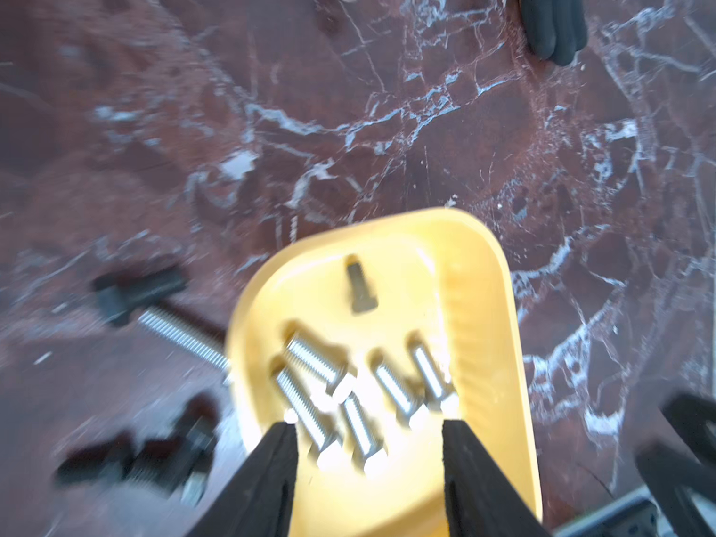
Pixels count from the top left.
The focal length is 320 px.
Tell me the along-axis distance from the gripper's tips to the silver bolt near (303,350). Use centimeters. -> 9.3 centimetres
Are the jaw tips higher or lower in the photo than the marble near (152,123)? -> lower
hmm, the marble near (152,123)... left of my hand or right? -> left
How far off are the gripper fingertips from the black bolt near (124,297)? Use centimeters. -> 14.6 centimetres
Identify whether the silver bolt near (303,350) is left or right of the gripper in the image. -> left
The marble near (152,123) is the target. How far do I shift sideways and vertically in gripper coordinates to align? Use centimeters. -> left by 12.4 centimetres / up by 7.1 centimetres
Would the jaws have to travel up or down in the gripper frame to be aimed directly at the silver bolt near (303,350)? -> down
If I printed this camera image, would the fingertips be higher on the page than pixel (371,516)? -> yes
